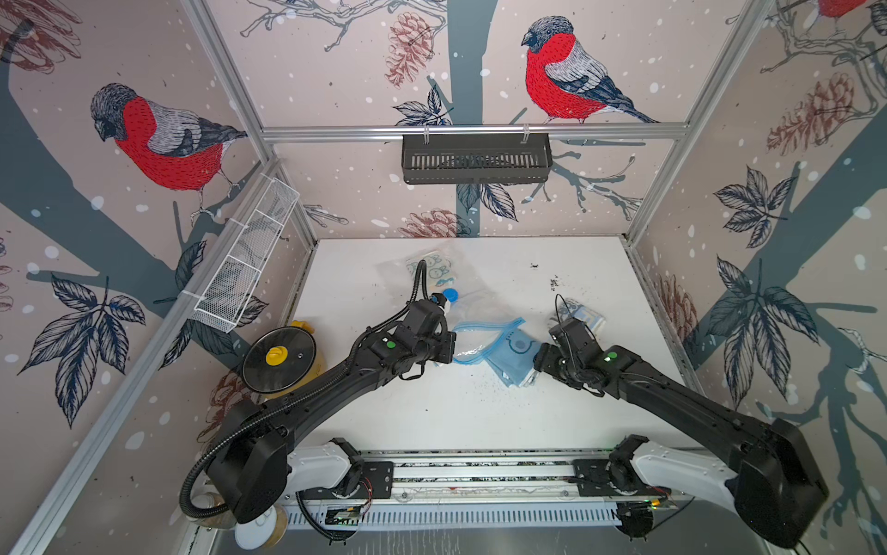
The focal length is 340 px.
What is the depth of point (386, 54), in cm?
82.4
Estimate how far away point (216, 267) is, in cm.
71.1
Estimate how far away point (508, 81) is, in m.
0.88
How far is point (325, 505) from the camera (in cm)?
72.5
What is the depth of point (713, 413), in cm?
47.0
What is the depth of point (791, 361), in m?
0.66
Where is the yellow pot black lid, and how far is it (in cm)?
(279, 357), 79.1 cm
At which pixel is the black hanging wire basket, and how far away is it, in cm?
(427, 158), 95.4 cm
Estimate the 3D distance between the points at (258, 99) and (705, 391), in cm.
143.8
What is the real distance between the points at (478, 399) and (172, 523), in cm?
67.6
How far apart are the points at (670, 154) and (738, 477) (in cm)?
88.1
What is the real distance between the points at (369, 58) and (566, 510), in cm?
113.3
